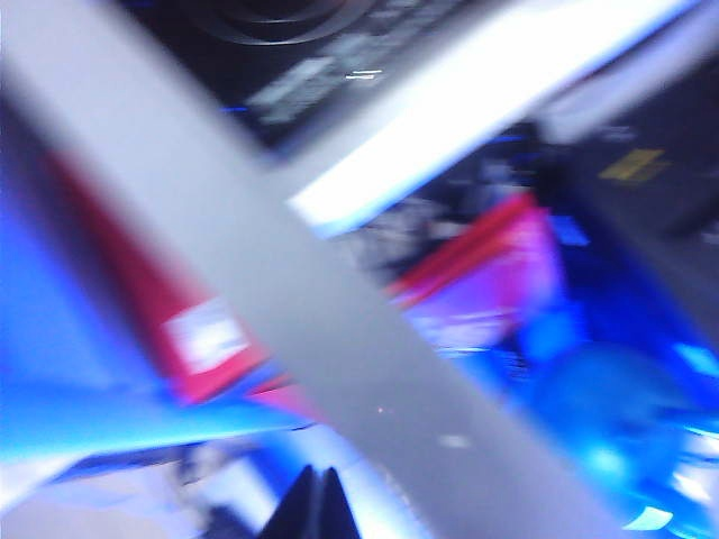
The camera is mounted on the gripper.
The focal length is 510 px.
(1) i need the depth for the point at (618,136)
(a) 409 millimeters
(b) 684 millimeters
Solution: b
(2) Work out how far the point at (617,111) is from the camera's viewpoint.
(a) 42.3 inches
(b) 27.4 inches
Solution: b
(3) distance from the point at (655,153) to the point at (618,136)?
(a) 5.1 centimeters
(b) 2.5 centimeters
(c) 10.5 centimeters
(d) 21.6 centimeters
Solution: a
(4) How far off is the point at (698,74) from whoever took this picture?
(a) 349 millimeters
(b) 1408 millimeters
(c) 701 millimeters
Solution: c
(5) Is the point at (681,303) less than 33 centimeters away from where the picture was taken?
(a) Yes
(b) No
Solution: b
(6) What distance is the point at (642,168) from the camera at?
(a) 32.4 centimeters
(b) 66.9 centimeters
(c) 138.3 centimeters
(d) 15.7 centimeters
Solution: b
